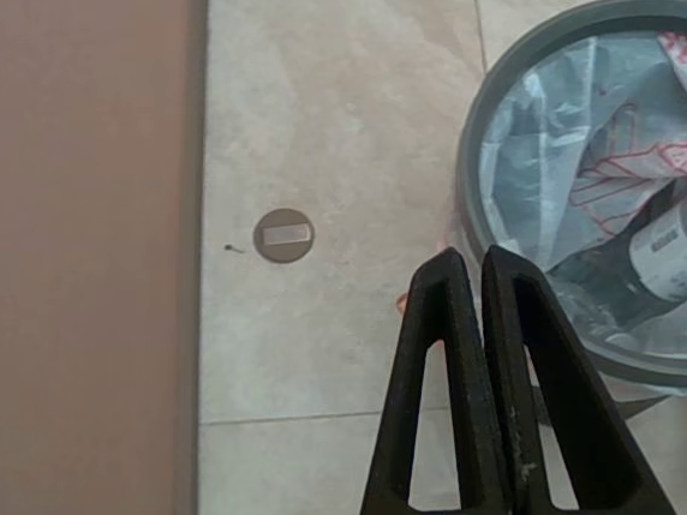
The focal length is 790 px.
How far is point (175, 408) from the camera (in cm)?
63.1
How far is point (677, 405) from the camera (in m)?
0.725
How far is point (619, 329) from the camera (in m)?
0.581
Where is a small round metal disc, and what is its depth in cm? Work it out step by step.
Pixel: (285, 235)
Opposite edges: (252, 235), (314, 235)
Size in pixels = 314 - 252 = 62 px
Actual size ≈ 5.9 cm
Depth = focal length × actual size / size in pixels = 790 × 5.9 / 62 = 75.2 cm
